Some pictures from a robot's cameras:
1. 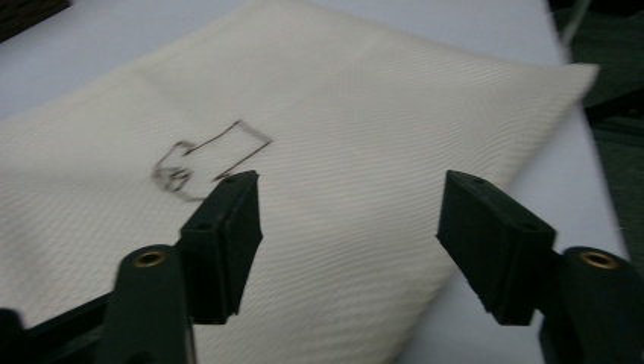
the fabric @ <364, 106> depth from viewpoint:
219 mm
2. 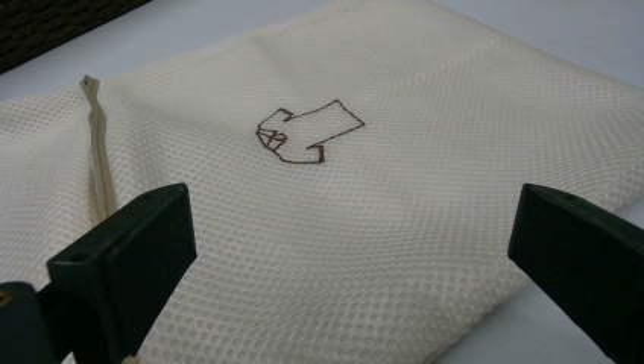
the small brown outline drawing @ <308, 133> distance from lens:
213 mm
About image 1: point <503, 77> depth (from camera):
229 mm
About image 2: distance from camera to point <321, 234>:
163 mm
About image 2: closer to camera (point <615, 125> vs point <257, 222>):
point <257, 222>
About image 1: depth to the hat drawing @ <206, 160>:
198 mm
